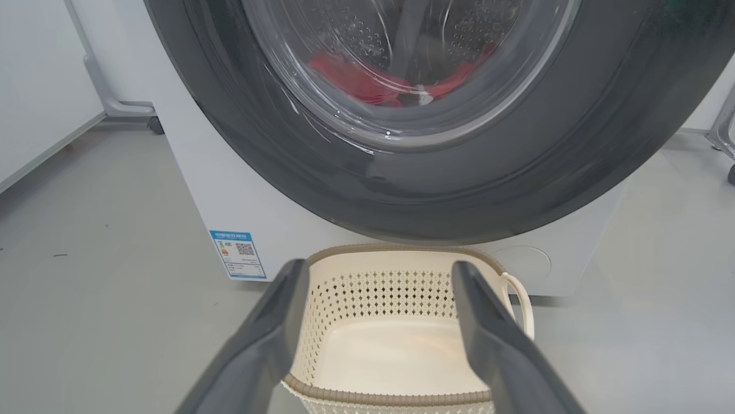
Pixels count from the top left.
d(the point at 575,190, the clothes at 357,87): 10 inches
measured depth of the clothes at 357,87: 17 inches
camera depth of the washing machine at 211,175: 20 inches
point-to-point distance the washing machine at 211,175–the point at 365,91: 10 inches
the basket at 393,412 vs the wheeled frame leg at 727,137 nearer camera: the basket
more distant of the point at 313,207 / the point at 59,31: the point at 59,31
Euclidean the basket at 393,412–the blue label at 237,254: 14 inches
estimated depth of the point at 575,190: 12 inches
